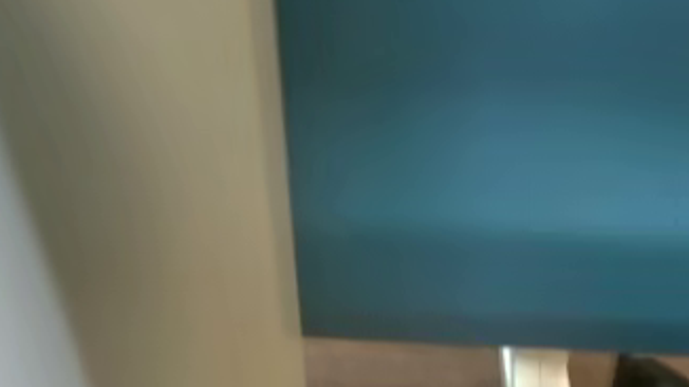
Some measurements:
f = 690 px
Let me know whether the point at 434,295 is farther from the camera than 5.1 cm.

yes

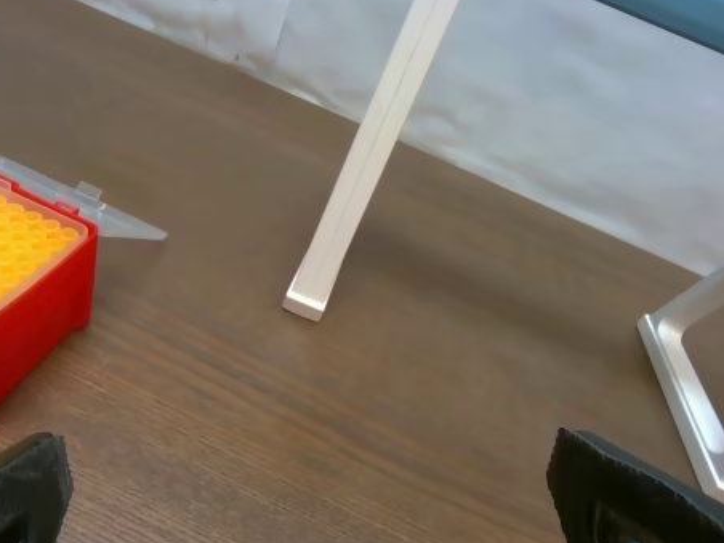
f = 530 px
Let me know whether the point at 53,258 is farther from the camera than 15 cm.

yes

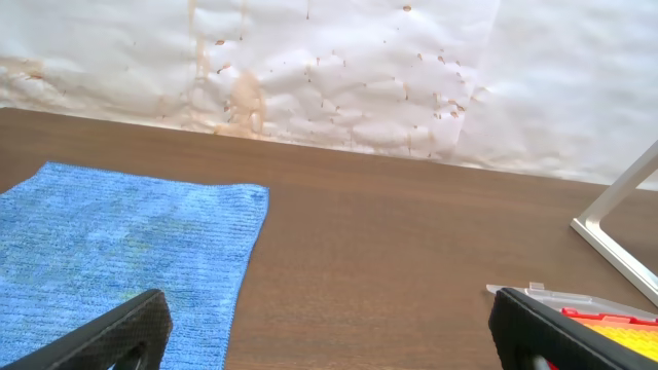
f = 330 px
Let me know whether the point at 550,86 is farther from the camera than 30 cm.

yes

